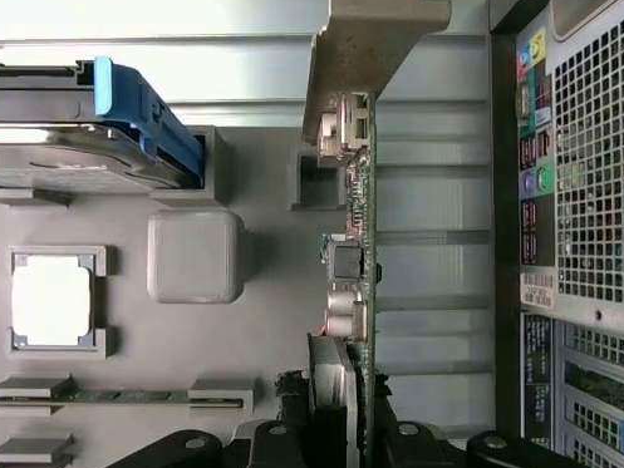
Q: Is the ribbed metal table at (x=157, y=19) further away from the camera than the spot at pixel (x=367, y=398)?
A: Yes.
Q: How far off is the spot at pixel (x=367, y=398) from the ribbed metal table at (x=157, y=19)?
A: 271 millimeters.
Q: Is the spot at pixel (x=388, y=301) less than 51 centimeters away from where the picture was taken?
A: Yes.
